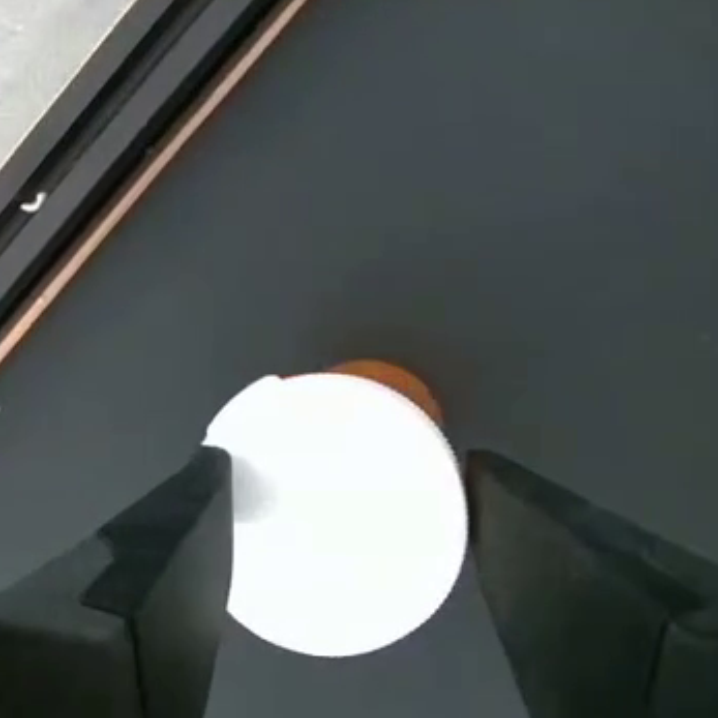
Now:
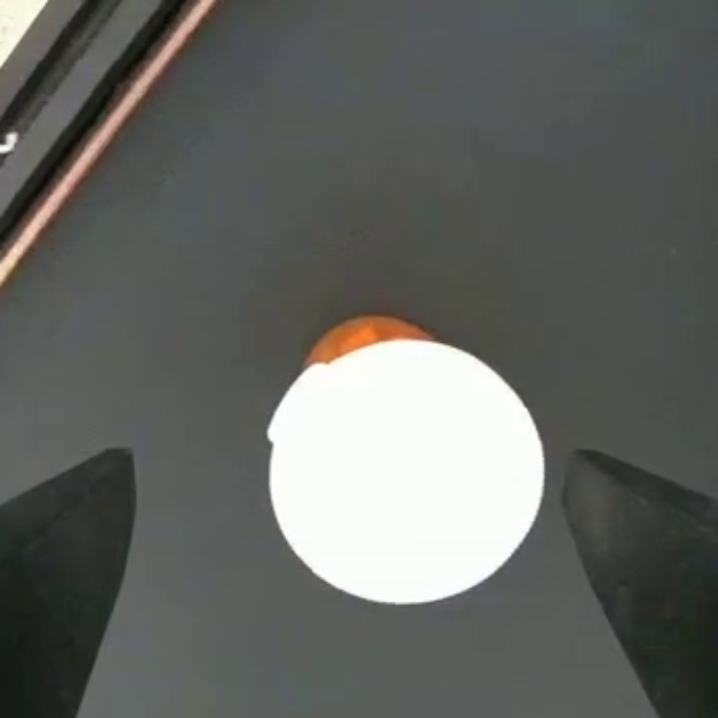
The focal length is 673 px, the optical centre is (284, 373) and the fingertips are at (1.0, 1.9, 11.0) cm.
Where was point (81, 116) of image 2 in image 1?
[110, 175]
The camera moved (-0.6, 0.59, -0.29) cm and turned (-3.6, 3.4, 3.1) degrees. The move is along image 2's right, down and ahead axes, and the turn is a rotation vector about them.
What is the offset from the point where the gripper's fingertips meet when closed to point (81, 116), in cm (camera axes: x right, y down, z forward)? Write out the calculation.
Same point in image 1: (110, 175)
Lens distortion: small
Corrected for the turn = (110, 175) rotated by (3.6, -3.4, -3.1) degrees = (50, 135)
Shift in x = 50 − 81 = -31 px
Pixels from centre = 50 − 284 = -234 px
Depth = (focal length × move right − pixels from centre × move ahead) ÷ shift = (673 × (-0.6) − (-234) × (-0.29)) ÷ (-31) = (-403.8 − 67.86) ÷ (-31) = -471.66 ÷ (-31) = 15.2 cm
Right of the camera = (x − centre x) × depth ÷ focal length = (81 − 284) × 15.2 ÷ 673 = -4.6 cm
Down from the camera = (y − centre y) × depth ÷ focal length = (116 − 373) × 15.2 ÷ 673 = -5.8 cm
Offset = (right, down, depth) − fingertips = (-4.6, -5.8, 15.2) − (1.0, 1.9, 11.0) = (-5.6, -7.7, 4.2) cm
Is that point where the fingertips would close? no
